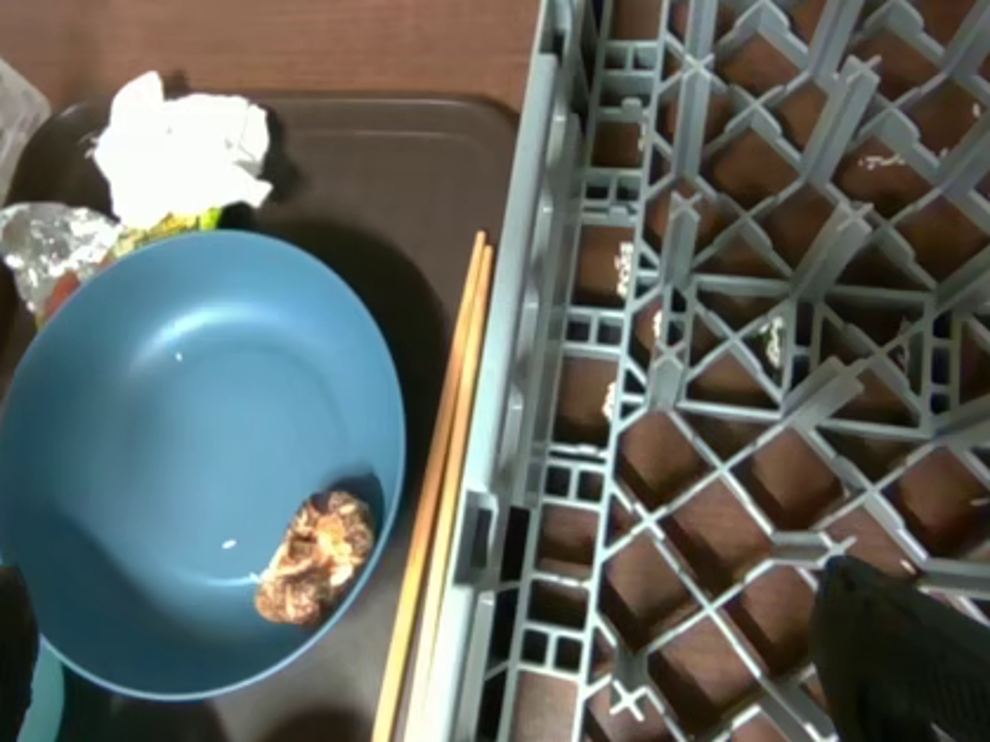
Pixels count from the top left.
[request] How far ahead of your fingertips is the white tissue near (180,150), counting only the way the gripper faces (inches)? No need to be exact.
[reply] ~13 inches
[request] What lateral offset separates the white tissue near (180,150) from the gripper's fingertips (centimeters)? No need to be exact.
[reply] left by 13 centimeters
